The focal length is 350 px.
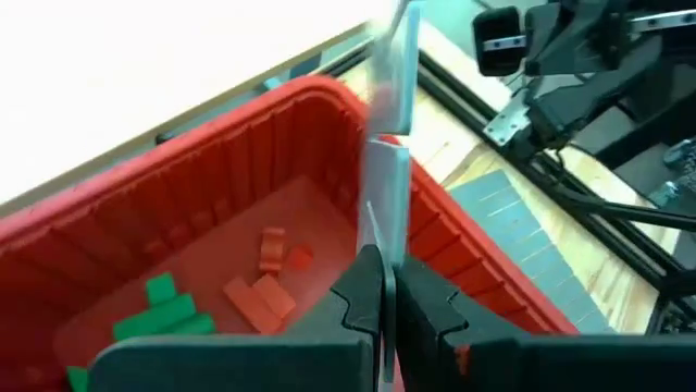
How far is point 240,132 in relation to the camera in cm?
35.9

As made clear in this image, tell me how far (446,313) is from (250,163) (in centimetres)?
38.7

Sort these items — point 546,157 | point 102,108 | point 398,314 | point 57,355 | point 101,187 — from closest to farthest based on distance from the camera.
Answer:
point 398,314
point 101,187
point 57,355
point 102,108
point 546,157

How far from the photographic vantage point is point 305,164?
0.529 m

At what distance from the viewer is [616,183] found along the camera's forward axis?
0.738 m

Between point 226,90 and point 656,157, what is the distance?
8.005 feet

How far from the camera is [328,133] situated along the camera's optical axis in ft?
1.492

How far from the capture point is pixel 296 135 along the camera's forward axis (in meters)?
0.447

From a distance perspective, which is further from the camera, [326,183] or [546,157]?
[546,157]

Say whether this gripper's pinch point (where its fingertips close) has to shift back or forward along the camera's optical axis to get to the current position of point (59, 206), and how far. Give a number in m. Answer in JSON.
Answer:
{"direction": "forward", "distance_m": 0.165}

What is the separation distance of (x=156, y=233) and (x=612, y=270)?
2.453 feet

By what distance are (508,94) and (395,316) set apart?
81.4cm

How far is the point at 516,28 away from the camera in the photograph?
0.341 m

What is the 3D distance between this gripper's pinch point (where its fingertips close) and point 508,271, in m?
0.282

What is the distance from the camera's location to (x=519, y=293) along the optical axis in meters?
0.346

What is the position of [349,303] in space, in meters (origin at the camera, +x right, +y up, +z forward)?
(0.000, -0.020, 0.069)

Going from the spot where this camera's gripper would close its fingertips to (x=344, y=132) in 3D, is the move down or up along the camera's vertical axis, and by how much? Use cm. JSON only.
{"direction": "up", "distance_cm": 10.1}

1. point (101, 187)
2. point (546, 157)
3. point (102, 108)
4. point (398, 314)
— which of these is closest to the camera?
point (398, 314)

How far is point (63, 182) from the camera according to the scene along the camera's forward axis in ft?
1.506

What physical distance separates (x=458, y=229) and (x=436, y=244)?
0.039 metres

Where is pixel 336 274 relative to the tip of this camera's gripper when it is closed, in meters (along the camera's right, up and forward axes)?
(-0.031, -0.089, 0.396)

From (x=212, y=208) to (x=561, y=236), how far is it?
1.977 ft

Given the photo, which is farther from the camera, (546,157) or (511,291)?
(546,157)

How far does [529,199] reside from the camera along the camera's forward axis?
667 millimetres

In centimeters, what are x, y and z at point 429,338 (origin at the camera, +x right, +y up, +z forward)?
(1.4, -2.5, 6.4)

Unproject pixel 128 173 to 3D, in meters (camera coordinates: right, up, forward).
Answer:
(-0.192, 0.022, 0.302)
